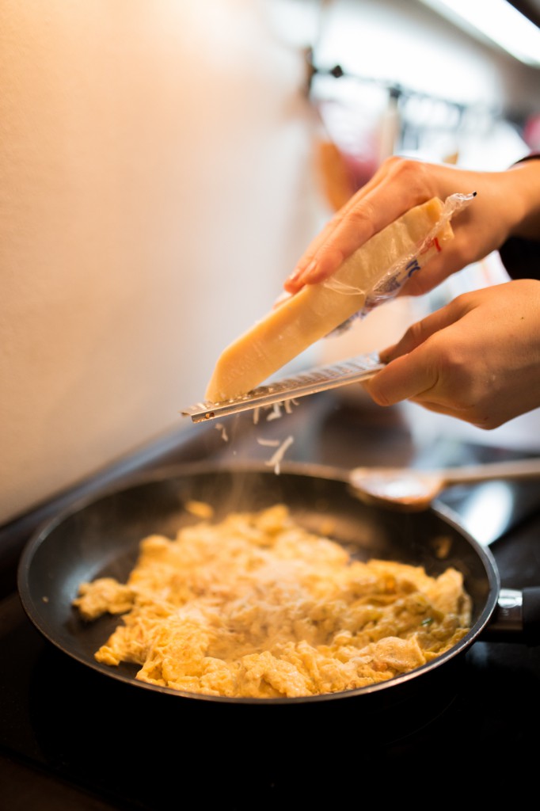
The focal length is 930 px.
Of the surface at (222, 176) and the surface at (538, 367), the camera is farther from the surface at (222, 176).
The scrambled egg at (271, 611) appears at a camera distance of 53.2 cm.
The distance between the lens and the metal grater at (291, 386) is 48.9 cm.
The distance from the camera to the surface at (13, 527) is 57.4 cm.
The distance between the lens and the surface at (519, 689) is 50.5 cm.
